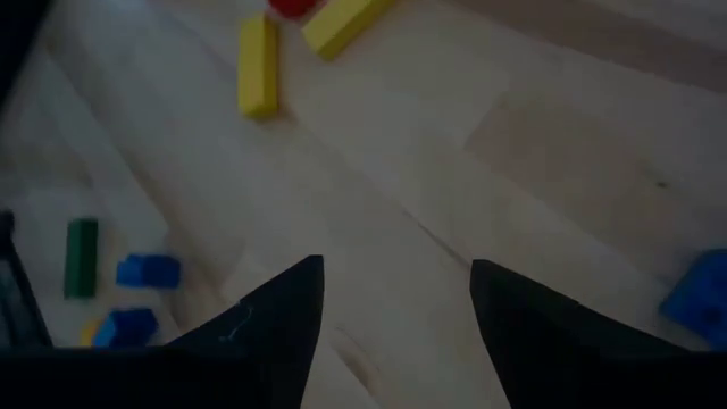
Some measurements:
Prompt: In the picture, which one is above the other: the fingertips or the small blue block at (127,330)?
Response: the fingertips

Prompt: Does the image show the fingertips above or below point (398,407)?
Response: above

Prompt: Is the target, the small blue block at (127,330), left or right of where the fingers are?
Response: left

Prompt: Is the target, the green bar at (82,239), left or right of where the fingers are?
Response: left

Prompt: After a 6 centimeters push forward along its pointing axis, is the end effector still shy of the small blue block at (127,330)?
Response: yep

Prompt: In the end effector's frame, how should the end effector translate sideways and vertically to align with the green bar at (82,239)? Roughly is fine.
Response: left: 28 centimeters; down: 9 centimeters

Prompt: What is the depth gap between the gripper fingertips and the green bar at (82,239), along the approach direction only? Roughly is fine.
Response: 21 centimeters

